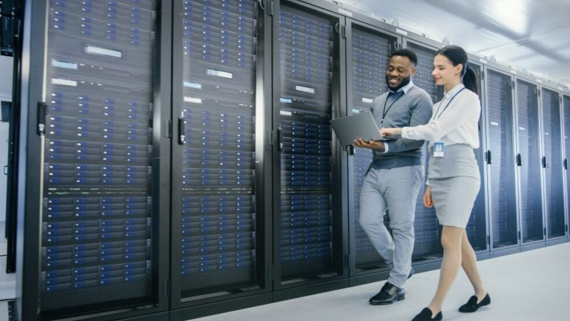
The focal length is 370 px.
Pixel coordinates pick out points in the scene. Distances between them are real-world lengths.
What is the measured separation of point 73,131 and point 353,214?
74.2 inches

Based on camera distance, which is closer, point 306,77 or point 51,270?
point 51,270

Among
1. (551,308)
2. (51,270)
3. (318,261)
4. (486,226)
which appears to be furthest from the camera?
(486,226)

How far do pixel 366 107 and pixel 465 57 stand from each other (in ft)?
3.68

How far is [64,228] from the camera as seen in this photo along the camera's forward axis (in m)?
1.79

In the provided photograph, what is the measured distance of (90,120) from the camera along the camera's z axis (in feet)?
6.14

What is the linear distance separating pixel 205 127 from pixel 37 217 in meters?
0.95

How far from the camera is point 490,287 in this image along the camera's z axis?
265 centimetres

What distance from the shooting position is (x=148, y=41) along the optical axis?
6.80ft

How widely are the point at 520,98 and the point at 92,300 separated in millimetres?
4914

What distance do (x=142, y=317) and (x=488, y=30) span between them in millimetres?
6335

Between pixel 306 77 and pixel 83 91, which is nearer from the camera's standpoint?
pixel 83 91

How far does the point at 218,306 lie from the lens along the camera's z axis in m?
2.10

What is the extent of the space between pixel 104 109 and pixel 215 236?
3.03 ft

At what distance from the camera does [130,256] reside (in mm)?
1950

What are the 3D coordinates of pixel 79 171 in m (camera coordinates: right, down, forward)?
(-1.01, 0.06, 1.84)

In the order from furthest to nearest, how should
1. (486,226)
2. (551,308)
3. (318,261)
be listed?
(486,226) > (318,261) > (551,308)

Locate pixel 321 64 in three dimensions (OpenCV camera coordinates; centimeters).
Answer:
(28, -72, 281)

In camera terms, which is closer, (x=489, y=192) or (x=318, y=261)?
(x=318, y=261)

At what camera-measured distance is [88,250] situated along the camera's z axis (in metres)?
1.84

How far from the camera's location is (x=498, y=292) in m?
2.52

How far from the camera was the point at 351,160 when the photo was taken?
2.79 metres

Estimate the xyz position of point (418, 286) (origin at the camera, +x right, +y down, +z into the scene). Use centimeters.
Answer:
(97, 91, 269)
